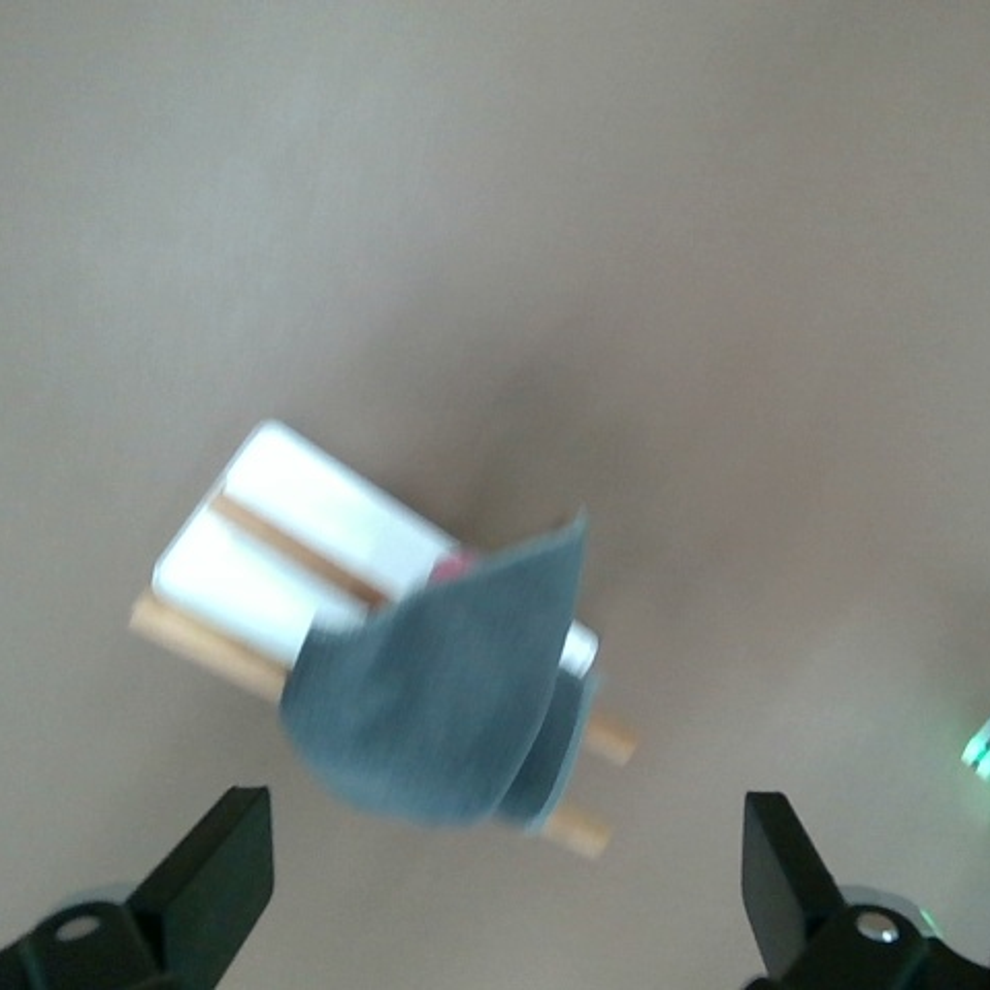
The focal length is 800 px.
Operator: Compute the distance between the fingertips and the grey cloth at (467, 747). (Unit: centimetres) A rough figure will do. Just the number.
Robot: 16
